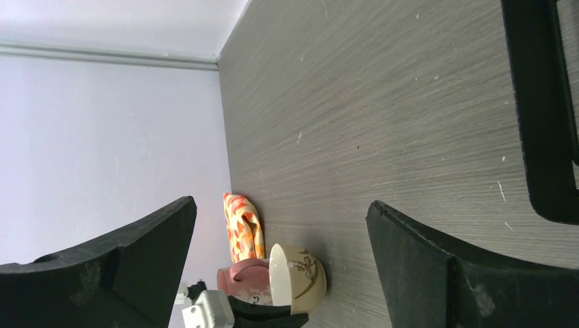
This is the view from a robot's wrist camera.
Exercise: find the lateral displacement from the fingertips to the pink cup. Answer in inches.
left 2.9 inches
How far does the hand need to go straight ahead to be even with the pink cup? Answer in inches.
~4.1 inches
